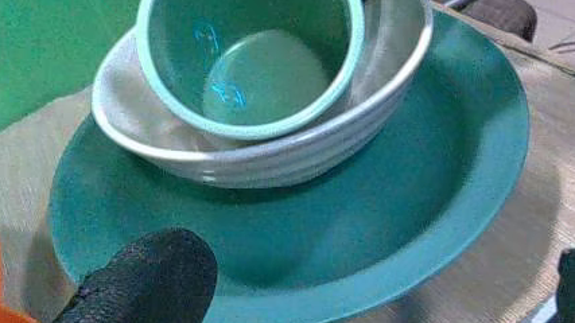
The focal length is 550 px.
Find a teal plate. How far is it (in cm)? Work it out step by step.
Pixel: (313, 253)
Opposite edges: (62, 265), (527, 125)
Apparent size = sqrt((527 - 62)^2 + (265 - 125)^2) = 486 px
Actual size ≈ 20.2 cm
Distance from the camera = focal length * actual size / apparent size = 550 * 20.2 / 486 = 22.9 cm
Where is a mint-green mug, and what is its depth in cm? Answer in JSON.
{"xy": [249, 27], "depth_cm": 24.3}
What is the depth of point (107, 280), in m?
0.072
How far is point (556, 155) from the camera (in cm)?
25.4
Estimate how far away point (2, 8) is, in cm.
32.6
